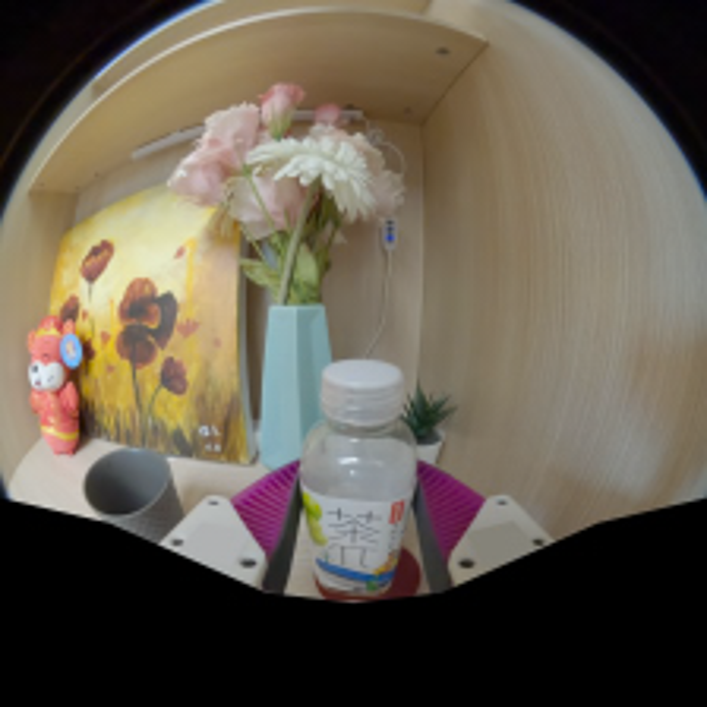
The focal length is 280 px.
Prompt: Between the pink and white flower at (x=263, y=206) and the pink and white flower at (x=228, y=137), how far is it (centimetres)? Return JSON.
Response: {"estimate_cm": 7.7}

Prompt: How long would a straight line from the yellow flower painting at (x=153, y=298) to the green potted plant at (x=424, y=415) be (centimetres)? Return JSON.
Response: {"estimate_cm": 36.6}

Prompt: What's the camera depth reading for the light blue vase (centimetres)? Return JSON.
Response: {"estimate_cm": 23.4}

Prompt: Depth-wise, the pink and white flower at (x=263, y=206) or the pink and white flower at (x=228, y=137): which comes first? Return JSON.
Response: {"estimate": "pink and white flower at (x=228, y=137)"}

